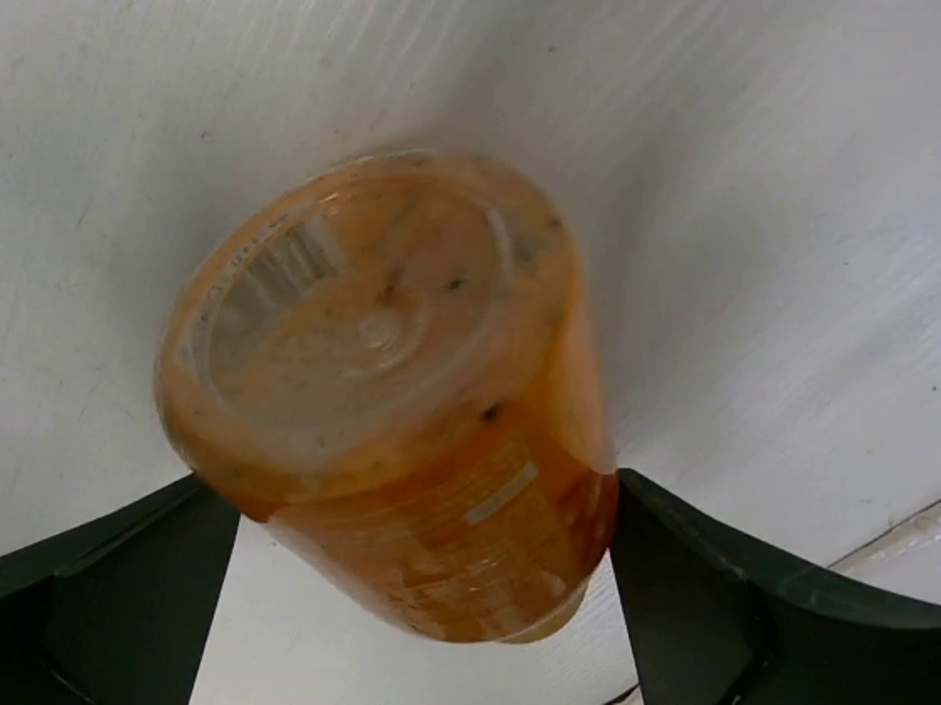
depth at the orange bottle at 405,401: 9 cm.
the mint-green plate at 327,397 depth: Mint-green plate not found.
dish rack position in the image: Dish rack not found.
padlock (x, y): Not visible.
